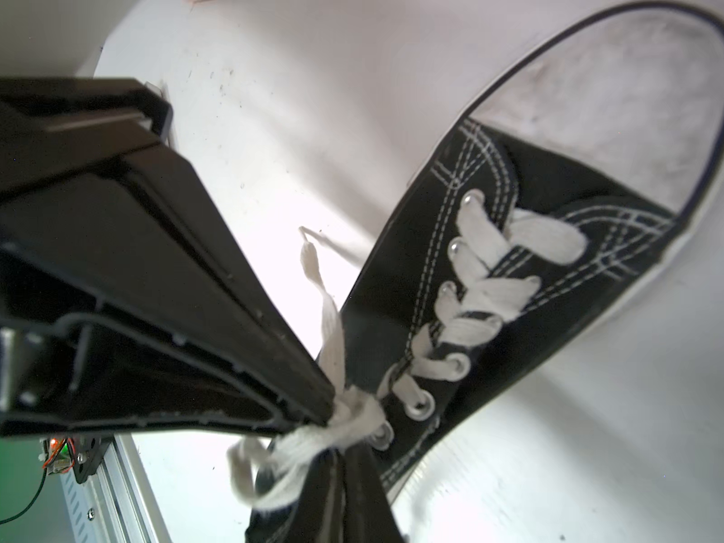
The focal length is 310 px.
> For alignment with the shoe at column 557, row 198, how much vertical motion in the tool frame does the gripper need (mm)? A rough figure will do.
65 up
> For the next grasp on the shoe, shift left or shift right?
right
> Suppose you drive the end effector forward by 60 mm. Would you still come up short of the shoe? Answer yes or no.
no
